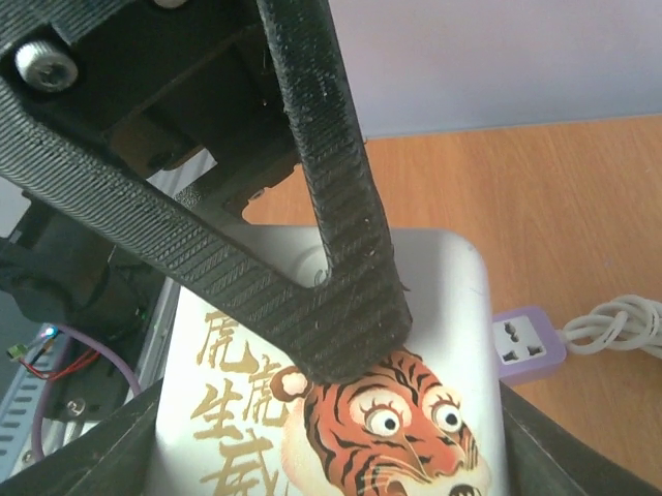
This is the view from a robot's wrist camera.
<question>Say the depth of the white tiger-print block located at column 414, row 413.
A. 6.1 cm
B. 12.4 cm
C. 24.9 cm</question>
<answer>A. 6.1 cm</answer>
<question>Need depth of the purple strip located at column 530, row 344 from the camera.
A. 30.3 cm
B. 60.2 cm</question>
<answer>A. 30.3 cm</answer>
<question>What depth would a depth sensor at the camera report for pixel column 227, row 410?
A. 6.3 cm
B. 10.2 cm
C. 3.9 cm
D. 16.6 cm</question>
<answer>A. 6.3 cm</answer>
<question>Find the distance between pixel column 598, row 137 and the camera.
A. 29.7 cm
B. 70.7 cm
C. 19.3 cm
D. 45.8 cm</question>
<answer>D. 45.8 cm</answer>
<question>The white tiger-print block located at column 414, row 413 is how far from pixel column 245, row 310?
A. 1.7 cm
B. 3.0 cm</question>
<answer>B. 3.0 cm</answer>
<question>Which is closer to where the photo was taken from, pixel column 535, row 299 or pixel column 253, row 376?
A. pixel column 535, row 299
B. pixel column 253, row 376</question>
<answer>B. pixel column 253, row 376</answer>
